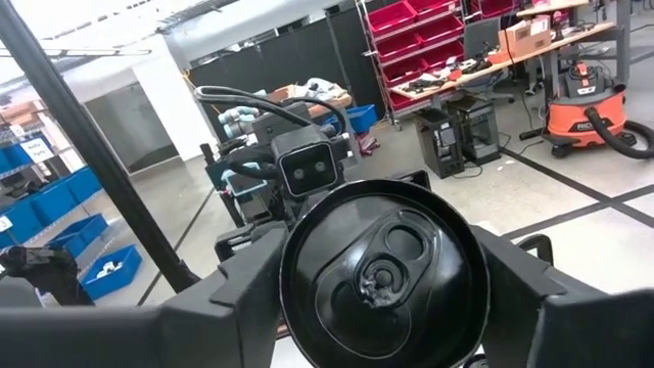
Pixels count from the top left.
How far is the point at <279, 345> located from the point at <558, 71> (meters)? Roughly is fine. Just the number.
3.3
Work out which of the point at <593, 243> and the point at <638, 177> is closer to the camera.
point at <593, 243>
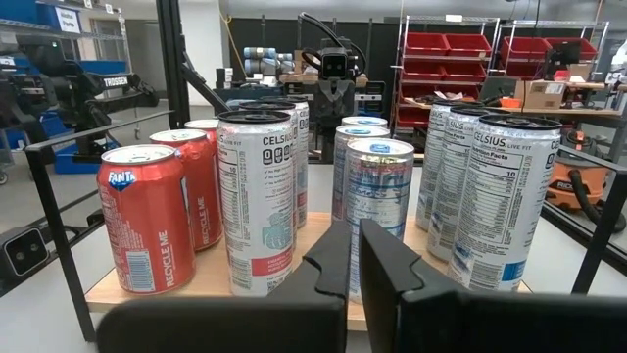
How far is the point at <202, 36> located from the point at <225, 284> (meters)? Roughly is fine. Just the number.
5.5
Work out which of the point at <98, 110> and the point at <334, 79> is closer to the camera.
point at <334, 79>
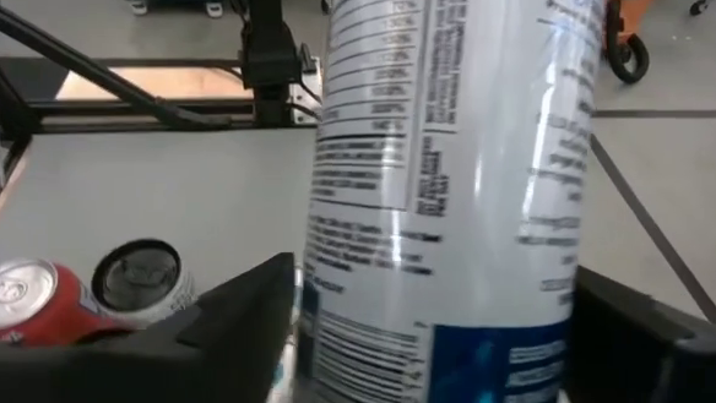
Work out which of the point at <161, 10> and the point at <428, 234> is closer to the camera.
point at <428, 234>
